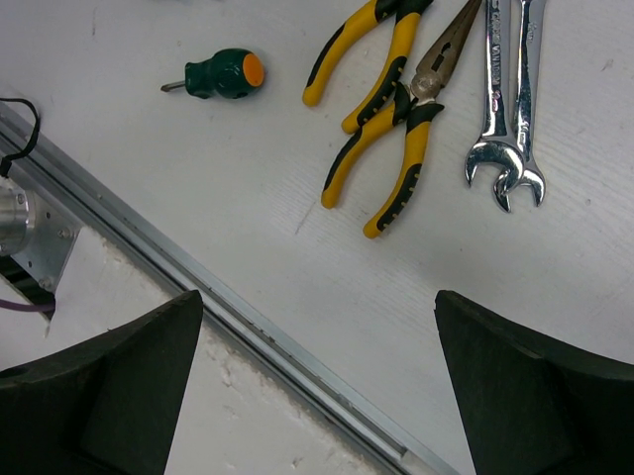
1. Which of the yellow pliers at x=414, y=104 or the green screwdriver at x=232, y=74 would a right-to-left scan of the image pass over first?
the yellow pliers
2. If a wiper moved leftward across the whole photo, which would it pass later, the yellow pliers at x=414, y=104 or the green screwdriver at x=232, y=74?
the green screwdriver
